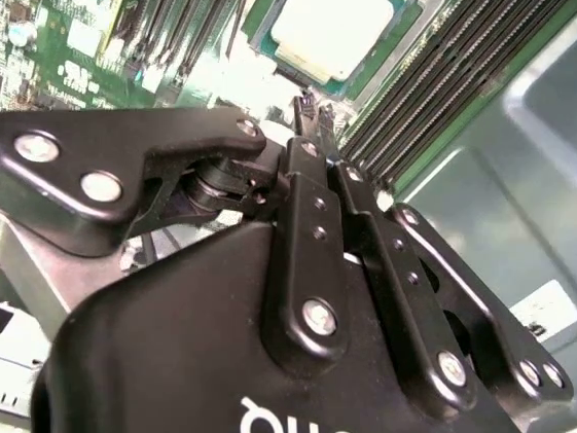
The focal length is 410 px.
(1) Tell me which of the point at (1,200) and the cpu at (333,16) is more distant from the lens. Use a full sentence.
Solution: Between the point at (1,200) and the cpu at (333,16), the one lying at greater depth is the cpu at (333,16).
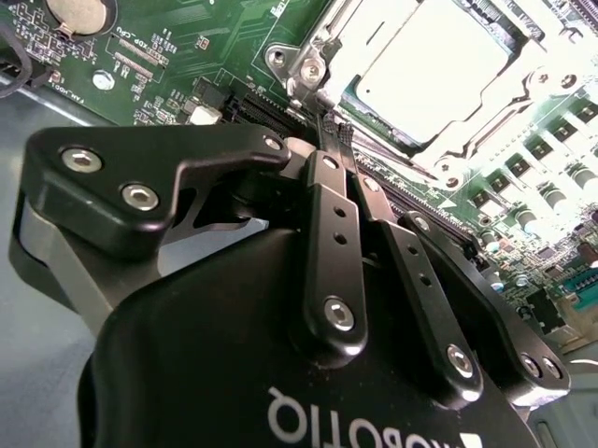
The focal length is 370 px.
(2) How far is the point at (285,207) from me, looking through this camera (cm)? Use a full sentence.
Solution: Along the camera's viewing axis, the point at (285,207) is 12.1 centimeters out.
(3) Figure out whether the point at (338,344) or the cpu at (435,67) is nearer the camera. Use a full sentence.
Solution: Depth-wise, of the cpu at (435,67) and the point at (338,344), the nearer is the point at (338,344).
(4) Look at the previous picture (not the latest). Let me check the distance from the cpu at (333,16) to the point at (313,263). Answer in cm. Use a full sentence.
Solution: Going straight from the cpu at (333,16) to the point at (313,263) covers 13.6 centimeters.
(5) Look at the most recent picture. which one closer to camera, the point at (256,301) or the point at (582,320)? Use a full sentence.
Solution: Out of the point at (256,301) and the point at (582,320), closest to the camera is the point at (256,301).
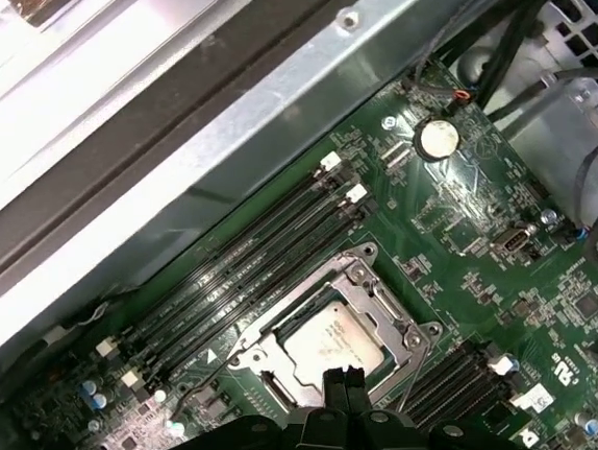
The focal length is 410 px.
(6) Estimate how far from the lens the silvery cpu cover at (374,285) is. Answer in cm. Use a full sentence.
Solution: The depth at the silvery cpu cover at (374,285) is 21.8 centimeters.
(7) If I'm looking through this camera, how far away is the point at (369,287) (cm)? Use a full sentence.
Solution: The camera is separated from the point at (369,287) by 22.1 centimeters.
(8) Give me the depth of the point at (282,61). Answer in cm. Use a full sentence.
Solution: The camera is separated from the point at (282,61) by 7.4 centimeters.
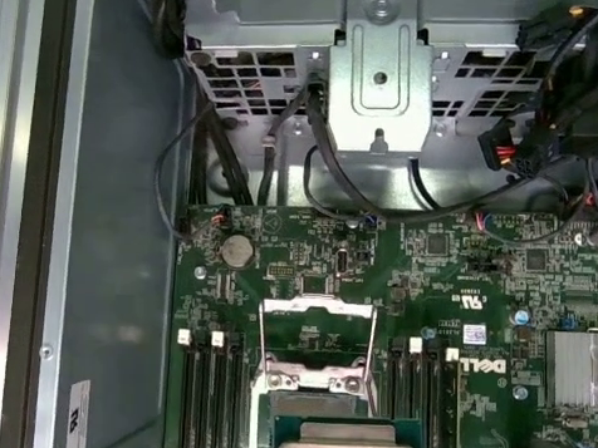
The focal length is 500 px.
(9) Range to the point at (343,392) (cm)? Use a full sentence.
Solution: The distance between the lens and the point at (343,392) is 29.1 centimeters.
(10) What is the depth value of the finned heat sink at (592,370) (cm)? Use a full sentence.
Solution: In camera coordinates, the finned heat sink at (592,370) has a depth of 28.1 centimeters.
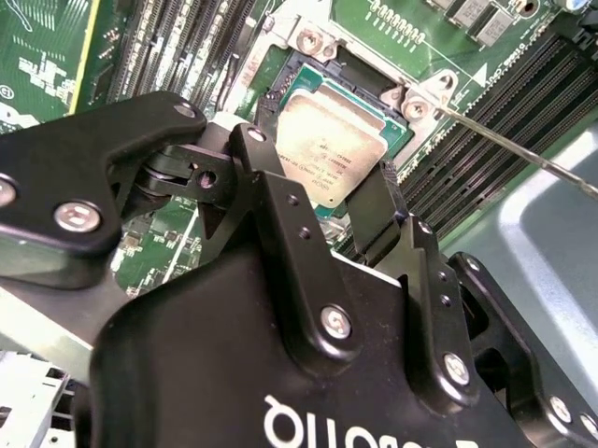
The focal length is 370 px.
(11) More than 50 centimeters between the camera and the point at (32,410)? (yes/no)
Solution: No.
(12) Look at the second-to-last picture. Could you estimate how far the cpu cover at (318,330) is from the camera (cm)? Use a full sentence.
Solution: From where the picture was taken, the cpu cover at (318,330) is about 30.2 centimeters away.
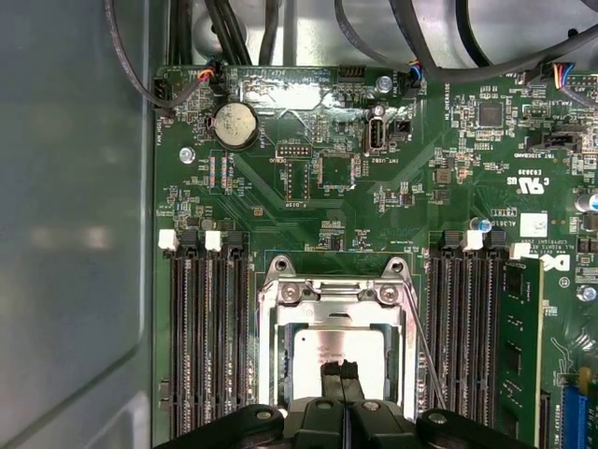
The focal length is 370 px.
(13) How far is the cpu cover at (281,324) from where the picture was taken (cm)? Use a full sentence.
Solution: The cpu cover at (281,324) lies at roughly 17.2 centimeters from the camera.
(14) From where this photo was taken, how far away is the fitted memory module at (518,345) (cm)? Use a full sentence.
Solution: From the look of it, the fitted memory module at (518,345) is 15.8 centimeters from the camera.
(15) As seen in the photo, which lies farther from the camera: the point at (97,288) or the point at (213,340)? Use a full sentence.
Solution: Between the point at (97,288) and the point at (213,340), the object deeper in the scene is the point at (213,340).
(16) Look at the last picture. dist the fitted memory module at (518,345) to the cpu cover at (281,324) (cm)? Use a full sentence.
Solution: As the crow flies, the fitted memory module at (518,345) to the cpu cover at (281,324) is 10.4 centimeters.
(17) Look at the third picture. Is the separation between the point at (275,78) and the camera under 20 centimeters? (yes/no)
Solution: Yes.
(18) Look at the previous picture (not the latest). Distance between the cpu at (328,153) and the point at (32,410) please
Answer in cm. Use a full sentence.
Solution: A string stretched from the cpu at (328,153) to the point at (32,410) would measure 22.1 centimeters.
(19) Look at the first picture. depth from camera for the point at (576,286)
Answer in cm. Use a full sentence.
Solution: The distance from the camera to the point at (576,286) is 13.3 centimeters.
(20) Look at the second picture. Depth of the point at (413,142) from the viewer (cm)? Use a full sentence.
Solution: The distance from the camera to the point at (413,142) is 15.2 centimeters.
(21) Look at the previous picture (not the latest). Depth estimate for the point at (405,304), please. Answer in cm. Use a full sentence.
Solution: The point at (405,304) has a depth from the camera of 9.4 centimeters.
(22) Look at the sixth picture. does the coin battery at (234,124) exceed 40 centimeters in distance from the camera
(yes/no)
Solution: No.
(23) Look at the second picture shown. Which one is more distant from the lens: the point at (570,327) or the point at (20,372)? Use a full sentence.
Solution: Of the point at (570,327) and the point at (20,372), the more distant from the viewpoint is the point at (20,372).
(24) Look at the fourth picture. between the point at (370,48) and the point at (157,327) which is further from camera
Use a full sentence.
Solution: Of the point at (370,48) and the point at (157,327), the more distant from the viewpoint is the point at (157,327).
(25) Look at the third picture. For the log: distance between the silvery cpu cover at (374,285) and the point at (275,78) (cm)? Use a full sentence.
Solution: The 3D distance between the silvery cpu cover at (374,285) and the point at (275,78) comes to 16.2 centimeters.
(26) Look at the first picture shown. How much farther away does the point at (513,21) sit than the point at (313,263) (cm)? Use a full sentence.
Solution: From the camera, the point at (513,21) is more distant than the point at (313,263) by 10.2 centimeters.
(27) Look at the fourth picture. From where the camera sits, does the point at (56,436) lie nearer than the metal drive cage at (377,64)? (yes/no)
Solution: Yes.
